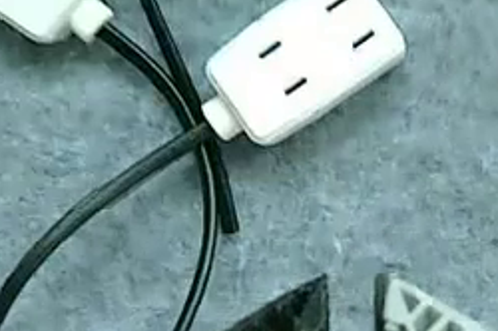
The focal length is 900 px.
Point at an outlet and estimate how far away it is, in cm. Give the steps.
Pixel: (319, 46)
Edge pixels: (212, 120), (381, 4)
Size in the image = √((381 - 212)² + (120 - 4)²) = 205 px
Real size ≈ 5.7 cm
Distance = focal length × real size / size in the image = 900 × 5.7 / 205 = 25.0 cm
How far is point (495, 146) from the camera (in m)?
0.260
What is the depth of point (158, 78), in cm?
25.9
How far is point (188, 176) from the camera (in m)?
0.265
